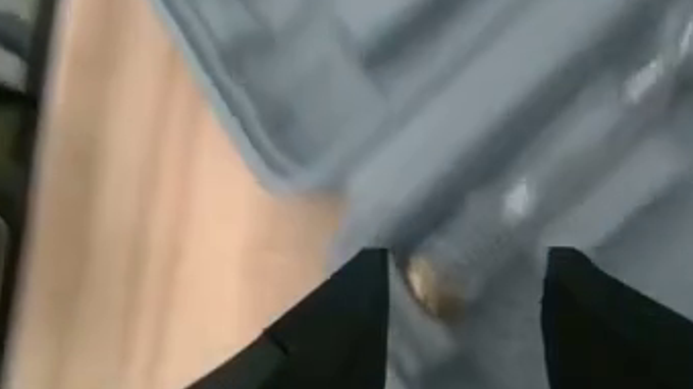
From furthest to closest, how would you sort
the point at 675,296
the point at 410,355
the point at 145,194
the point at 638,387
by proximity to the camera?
the point at 145,194 > the point at 410,355 > the point at 675,296 > the point at 638,387

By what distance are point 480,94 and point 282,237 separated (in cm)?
6.5

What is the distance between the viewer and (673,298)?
0.12 meters

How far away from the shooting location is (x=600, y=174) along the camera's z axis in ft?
0.43

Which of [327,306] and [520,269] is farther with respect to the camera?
[520,269]

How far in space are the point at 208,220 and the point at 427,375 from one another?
0.08 m

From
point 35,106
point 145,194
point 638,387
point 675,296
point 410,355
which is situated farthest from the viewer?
point 35,106

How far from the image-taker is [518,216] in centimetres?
13.8

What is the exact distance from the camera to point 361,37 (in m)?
0.16

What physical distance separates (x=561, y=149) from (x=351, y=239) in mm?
50

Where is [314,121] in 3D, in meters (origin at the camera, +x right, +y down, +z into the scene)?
(-0.008, -0.019, 0.167)

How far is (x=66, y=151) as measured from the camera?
0.770 feet

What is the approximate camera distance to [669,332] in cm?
7.2

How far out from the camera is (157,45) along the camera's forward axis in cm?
22.1

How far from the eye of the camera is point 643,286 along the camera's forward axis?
12.2cm

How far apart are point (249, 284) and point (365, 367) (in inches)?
3.91

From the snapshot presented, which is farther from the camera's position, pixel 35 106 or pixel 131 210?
pixel 35 106

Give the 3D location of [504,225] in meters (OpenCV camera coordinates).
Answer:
(0.034, 0.006, 0.139)

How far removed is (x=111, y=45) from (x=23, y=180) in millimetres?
57

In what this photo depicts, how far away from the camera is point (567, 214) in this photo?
0.13m

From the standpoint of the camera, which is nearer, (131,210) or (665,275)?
(665,275)

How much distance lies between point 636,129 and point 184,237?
125 millimetres

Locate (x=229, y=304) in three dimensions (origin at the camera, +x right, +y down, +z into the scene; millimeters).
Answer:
(-30, 29, 178)
